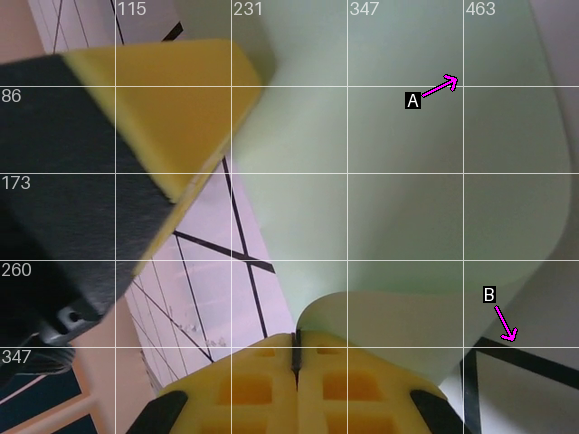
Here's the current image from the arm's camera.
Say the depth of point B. 0.070 meters
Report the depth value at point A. 0.064 meters
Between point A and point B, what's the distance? 0.052 meters
